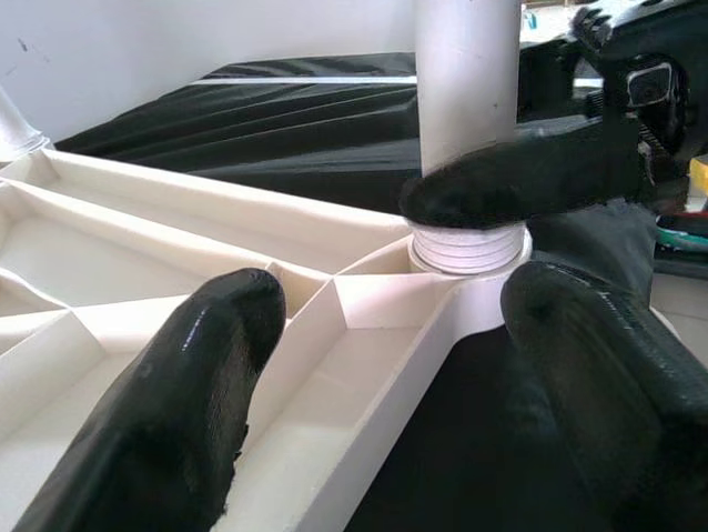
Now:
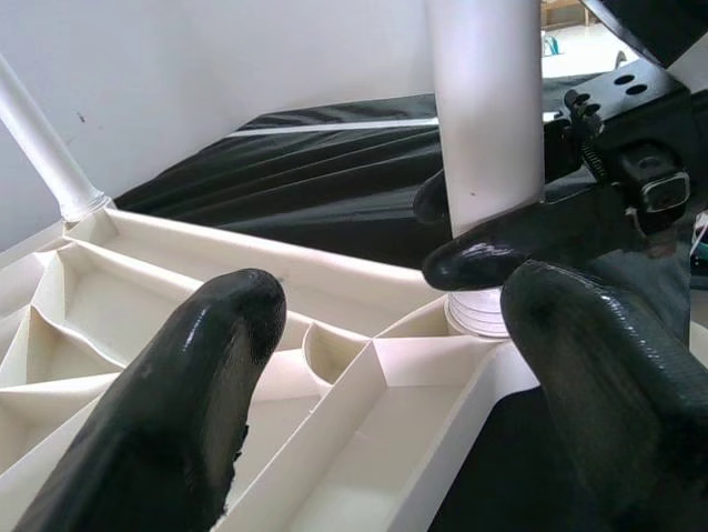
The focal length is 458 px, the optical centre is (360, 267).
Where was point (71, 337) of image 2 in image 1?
[3, 280]
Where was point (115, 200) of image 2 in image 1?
[64, 143]
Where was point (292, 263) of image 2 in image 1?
[254, 208]
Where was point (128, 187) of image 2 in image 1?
[78, 131]
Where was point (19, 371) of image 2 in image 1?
out of view
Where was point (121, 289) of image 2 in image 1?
[64, 232]
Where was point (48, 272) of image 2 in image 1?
out of view
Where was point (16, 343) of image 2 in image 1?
out of view
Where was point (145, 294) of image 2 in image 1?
[91, 238]
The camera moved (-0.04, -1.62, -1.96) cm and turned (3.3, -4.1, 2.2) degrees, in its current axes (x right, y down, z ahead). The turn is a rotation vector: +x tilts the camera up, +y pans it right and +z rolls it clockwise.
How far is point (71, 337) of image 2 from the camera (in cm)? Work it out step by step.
In image 1: (3, 280)
Lens distortion: small
Corrected for the turn = (3, 280) rotated by (-3.3, 4.1, -2.2) degrees = (53, 318)
Shift in y = 318 - 337 = -19 px
Pixels from centre = 318 - 267 = 51 px
Depth = (focal length · move down - pixels from centre · move ahead) / shift = (458 · (-1.62) - 51 · (-1.96)) / (-19) = (-741.96 - (-99.96)) / (-19) = -642 / (-19) = 33.8 cm
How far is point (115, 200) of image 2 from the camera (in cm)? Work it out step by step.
In image 1: (64, 143)
Lens distortion: small
Corrected for the turn = (64, 143) rotated by (-3.3, 4.1, -2.2) degrees = (108, 186)
Shift in y = 186 - 200 = -14 px
Pixels from centre = 186 - 267 = -81 px
Depth = (focal length · move down - pixels from centre · move ahead) / shift = (458 · (-1.62) - (-81) · (-1.96)) / (-14) = (-741.96 - 158.76) / (-14) = -900.72 / (-14) = 64.3 cm
